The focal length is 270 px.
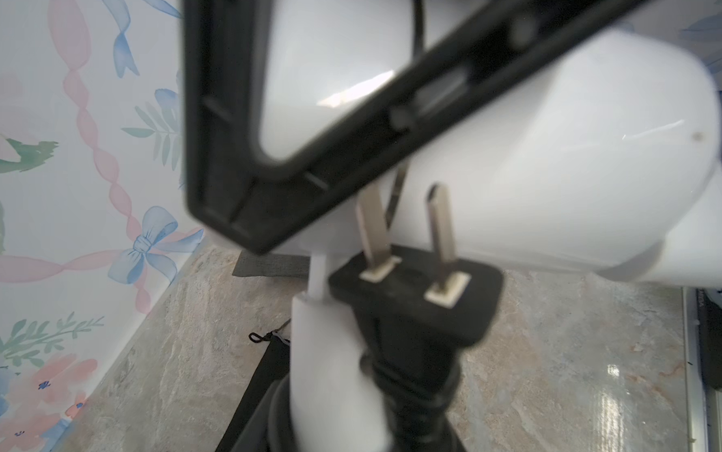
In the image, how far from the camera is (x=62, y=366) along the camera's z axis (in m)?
0.41

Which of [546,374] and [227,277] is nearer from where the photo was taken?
[546,374]

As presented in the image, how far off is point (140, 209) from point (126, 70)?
214 millimetres

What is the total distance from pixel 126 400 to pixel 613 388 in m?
0.66

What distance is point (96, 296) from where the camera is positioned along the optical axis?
0.44 m

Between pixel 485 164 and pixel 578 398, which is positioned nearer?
pixel 485 164

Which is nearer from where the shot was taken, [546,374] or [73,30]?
[546,374]

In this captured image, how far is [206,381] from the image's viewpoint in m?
0.39

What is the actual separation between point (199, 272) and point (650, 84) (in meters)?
0.60

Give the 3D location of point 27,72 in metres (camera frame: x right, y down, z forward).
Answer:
(-0.438, -0.189, 0.343)

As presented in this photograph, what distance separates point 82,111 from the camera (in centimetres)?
39.2

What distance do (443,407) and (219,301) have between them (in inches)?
19.45

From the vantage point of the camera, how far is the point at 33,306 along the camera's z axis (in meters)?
0.38

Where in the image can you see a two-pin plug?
[419, 292]

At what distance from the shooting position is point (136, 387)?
0.42 m

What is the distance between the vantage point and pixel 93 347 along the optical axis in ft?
1.46

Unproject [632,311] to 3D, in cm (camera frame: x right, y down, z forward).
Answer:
(30.5, 9.0, 31.8)

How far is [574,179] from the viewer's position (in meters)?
0.06
